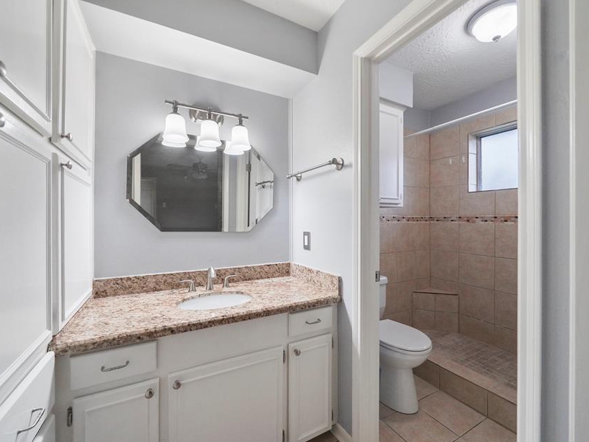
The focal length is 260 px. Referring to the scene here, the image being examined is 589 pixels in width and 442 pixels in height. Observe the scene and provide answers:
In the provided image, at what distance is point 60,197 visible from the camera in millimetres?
905

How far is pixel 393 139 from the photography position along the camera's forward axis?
6.76ft

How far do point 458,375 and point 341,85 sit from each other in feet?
6.93

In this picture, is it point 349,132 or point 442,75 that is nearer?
point 349,132

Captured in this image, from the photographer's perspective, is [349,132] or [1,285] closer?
[1,285]

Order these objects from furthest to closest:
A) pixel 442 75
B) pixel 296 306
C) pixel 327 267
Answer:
pixel 442 75 > pixel 327 267 > pixel 296 306

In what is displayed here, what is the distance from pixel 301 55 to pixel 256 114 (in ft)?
1.53

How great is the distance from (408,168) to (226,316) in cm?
240

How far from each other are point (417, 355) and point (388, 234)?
1178mm

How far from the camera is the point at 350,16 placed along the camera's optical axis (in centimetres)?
144

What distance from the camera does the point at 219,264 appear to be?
1.73 meters

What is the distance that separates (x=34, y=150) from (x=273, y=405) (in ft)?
4.53

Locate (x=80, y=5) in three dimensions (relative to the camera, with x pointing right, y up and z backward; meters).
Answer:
(-0.94, 0.94, -1.12)

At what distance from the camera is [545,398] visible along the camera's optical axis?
771mm

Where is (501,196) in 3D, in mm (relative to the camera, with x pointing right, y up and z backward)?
(1831, 220, -2409)

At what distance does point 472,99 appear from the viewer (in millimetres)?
2589

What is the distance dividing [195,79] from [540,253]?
1873 mm

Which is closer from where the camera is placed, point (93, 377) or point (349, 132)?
point (93, 377)

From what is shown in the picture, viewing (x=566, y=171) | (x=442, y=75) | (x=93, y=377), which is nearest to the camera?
(x=566, y=171)

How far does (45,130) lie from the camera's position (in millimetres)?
783

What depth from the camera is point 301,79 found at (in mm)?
1752

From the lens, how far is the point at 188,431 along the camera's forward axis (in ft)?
3.51

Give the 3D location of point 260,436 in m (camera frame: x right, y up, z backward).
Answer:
(-0.17, -1.02, -1.23)
